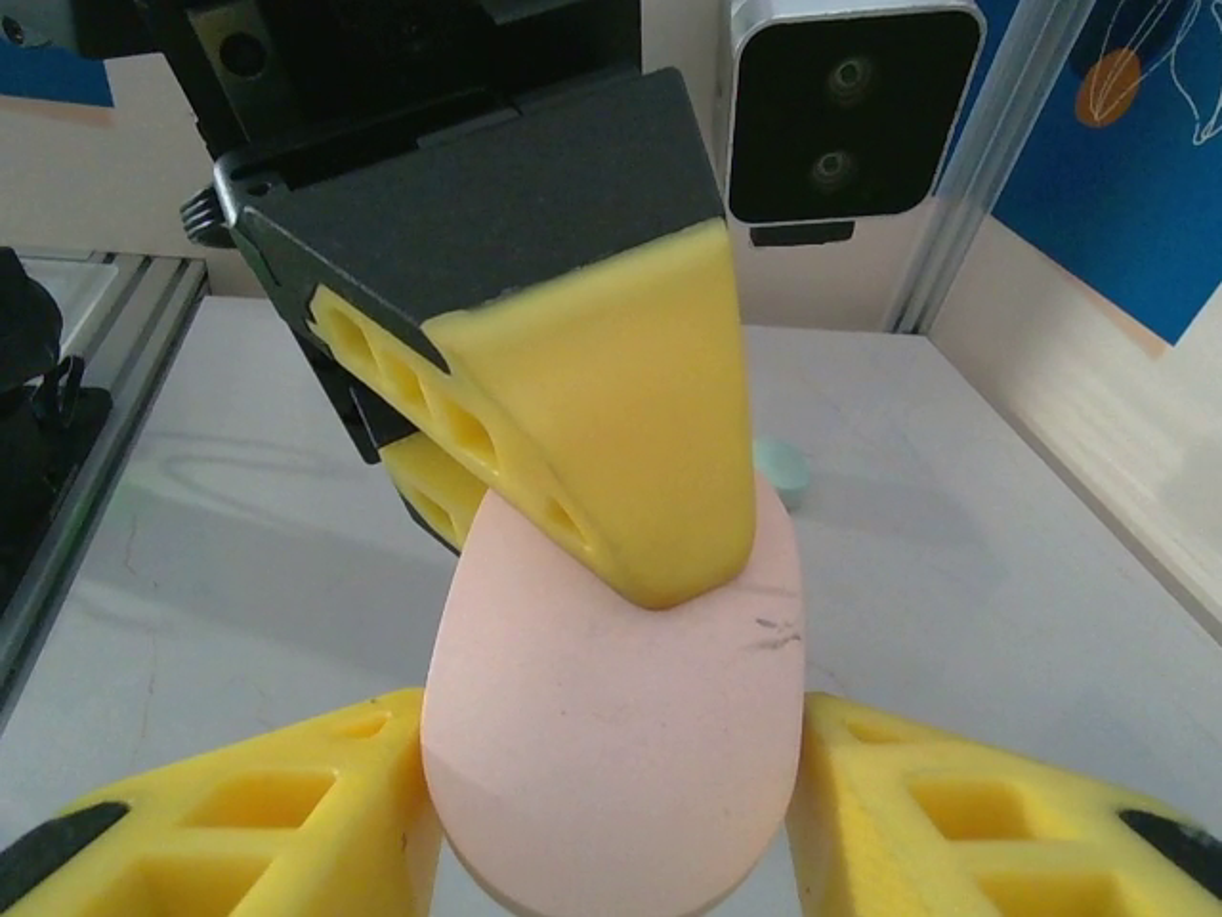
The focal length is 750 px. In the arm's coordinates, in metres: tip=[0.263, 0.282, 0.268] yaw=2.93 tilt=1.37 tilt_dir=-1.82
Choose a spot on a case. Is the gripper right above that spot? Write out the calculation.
Case: pixel (611, 747)
Going straight down, the gripper lands at: (618, 727)
Gap right in the image ≈ -0.004 m
Gap up in the image ≈ -0.012 m
Image right, in the arm's axes = (cos(yaw), sin(yaw)) = (cos(2.93), sin(2.93)) = (-0.978, 0.210)
Image up, in the arm's axes = (-sin(yaw), cos(yaw)) = (-0.210, -0.978)
Move = gap right × image right + gap up × image up = -0.004 × (-0.978, 0.210) + (-0.012) × (-0.210, -0.978) = (0.006, 0.011) m
Target = tip + move = (0.263, 0.282) + (0.006, 0.011) = (0.269, 0.293) m
Length of the move = √(0.006² + 0.011²) = 0.013 m
Lined up (within 0.02 m)? 0.013 < 0.02, so yes
